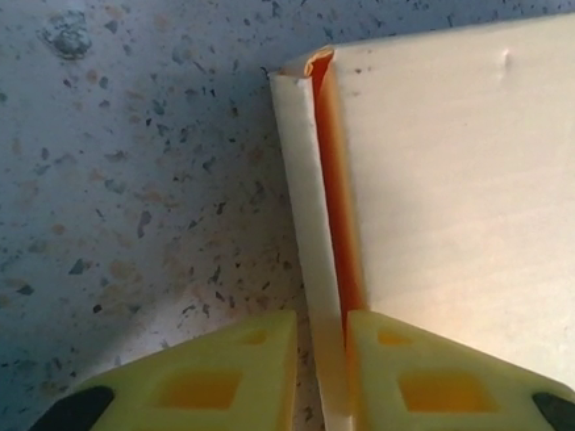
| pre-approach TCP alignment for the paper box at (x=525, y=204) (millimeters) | 39 right, 19 up |
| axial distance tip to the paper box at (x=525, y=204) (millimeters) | 16 |
